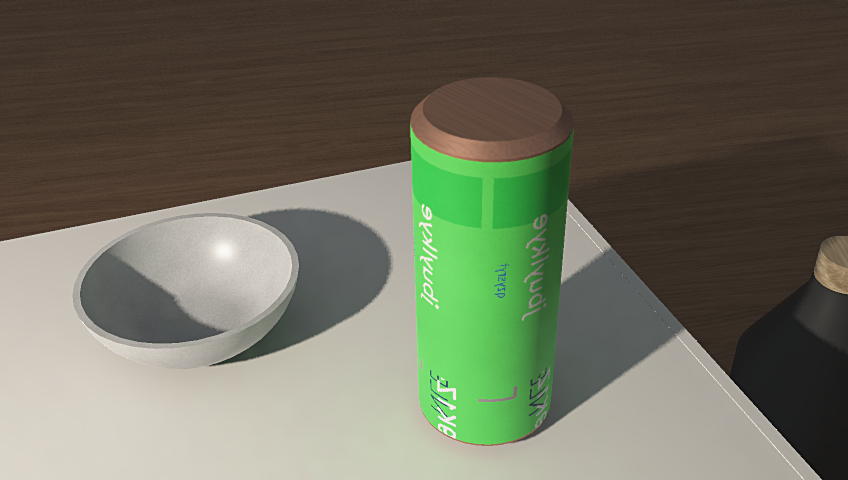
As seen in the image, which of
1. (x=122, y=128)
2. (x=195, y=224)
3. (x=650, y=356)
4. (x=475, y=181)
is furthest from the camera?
(x=122, y=128)

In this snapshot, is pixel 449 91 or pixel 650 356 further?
pixel 650 356

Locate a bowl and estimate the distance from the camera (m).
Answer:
(187, 289), 0.435 m

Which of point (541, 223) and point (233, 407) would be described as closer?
point (541, 223)

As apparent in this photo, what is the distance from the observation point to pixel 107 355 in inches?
15.97

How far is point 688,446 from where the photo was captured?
35.7 cm

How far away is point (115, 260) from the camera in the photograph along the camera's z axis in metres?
0.421

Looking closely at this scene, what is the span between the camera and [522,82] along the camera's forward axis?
12.40 inches

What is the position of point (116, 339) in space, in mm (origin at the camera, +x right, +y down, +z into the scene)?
(-121, 39, 366)

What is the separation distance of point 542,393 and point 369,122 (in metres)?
0.944

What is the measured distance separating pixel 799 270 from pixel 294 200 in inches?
26.15

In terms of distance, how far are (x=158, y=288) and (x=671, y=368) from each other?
233 mm

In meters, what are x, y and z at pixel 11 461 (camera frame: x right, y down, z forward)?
(-0.159, 0.085, 0.357)

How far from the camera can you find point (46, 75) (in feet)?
4.606

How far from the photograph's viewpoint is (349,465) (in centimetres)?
35.3

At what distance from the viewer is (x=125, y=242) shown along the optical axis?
1.392 ft

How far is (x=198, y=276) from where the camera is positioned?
1.439ft

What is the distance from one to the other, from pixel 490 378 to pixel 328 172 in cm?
84.6
